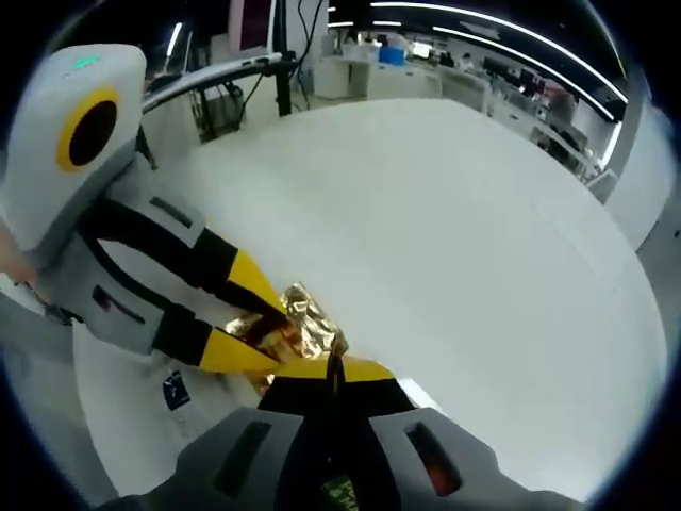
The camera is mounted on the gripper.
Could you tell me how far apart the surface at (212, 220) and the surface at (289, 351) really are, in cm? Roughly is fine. 15
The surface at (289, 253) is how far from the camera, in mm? 171
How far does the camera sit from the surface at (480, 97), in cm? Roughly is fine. 104
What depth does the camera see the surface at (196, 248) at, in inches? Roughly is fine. 4
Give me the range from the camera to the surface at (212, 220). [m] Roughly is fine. 0.19
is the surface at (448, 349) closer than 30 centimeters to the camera yep
